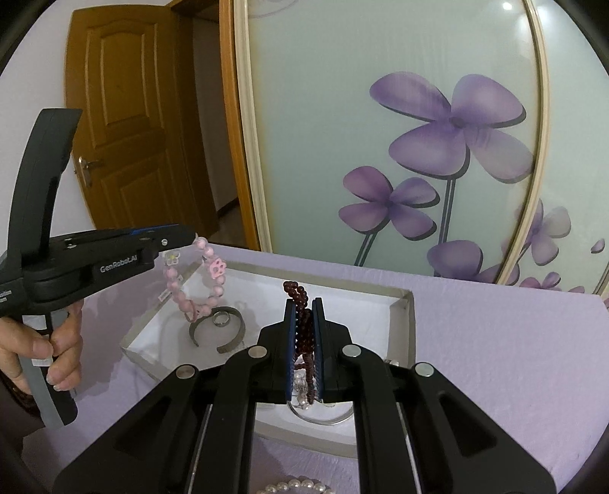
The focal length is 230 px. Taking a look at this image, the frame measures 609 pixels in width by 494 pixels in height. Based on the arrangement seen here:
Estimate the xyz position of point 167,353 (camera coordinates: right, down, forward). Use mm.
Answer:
(-156, 122, 214)

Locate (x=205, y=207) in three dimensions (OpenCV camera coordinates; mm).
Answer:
(-808, -321, 1791)

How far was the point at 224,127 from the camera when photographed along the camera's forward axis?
194.0cm

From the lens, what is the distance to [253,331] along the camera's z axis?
9.65 inches

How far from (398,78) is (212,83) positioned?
1877 mm

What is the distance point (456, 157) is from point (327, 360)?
592mm

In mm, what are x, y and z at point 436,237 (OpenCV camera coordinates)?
(375, -27, 594)

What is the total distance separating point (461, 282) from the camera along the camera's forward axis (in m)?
0.282

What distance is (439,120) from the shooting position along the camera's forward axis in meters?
0.427

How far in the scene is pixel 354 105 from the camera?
1.572 feet

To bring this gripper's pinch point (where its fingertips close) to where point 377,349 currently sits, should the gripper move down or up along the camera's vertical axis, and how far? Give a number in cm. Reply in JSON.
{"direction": "down", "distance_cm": 6.8}

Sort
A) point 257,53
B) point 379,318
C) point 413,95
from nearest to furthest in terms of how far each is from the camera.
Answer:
1. point 379,318
2. point 413,95
3. point 257,53

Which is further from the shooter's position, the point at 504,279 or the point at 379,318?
the point at 504,279

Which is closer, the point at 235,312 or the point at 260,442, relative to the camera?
the point at 260,442

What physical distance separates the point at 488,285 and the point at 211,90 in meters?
2.222

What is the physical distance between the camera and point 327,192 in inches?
24.92

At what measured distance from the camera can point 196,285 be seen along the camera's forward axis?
0.309 metres

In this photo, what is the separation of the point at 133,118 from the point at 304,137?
1.183 metres

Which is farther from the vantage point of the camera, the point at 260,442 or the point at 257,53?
the point at 257,53

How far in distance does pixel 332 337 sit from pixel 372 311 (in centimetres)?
18.5

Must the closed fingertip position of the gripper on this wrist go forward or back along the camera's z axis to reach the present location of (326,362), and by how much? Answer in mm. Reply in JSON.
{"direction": "back", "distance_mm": 55}

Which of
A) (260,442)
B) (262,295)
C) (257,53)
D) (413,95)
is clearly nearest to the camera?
(260,442)

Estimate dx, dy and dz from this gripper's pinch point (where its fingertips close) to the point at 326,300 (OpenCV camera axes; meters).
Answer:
(0.026, 0.029, 0.148)

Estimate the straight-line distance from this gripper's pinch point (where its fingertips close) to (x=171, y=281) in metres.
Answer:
0.121

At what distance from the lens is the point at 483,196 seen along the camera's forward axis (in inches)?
18.87

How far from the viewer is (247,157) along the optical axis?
629 millimetres

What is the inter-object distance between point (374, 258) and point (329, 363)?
2.172 ft
